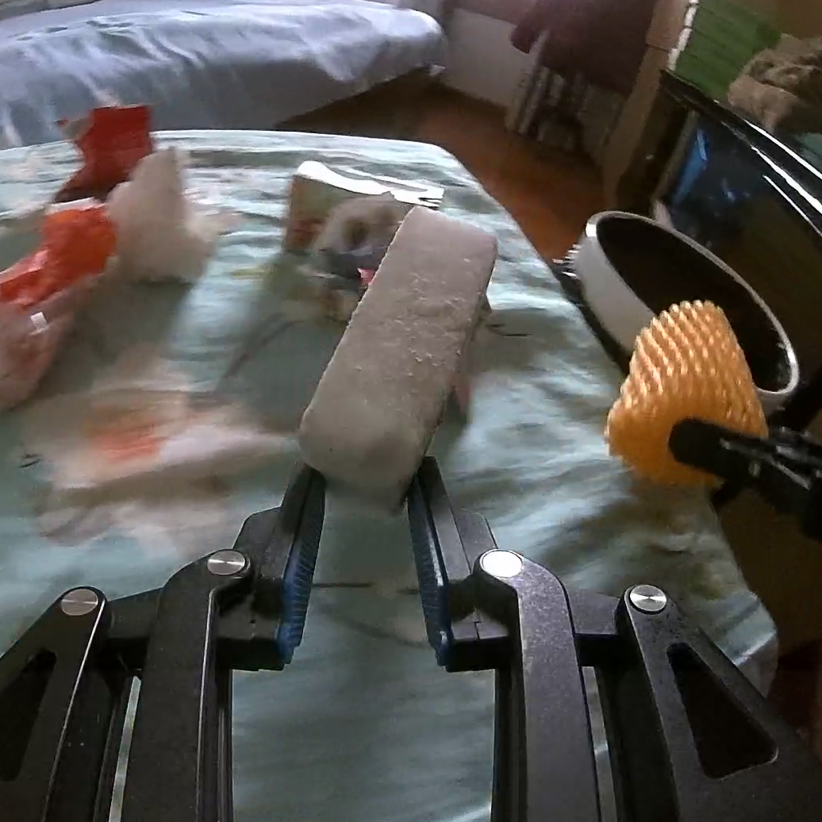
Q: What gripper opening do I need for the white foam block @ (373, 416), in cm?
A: 2.8 cm
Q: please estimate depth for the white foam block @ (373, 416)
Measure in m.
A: 0.108 m
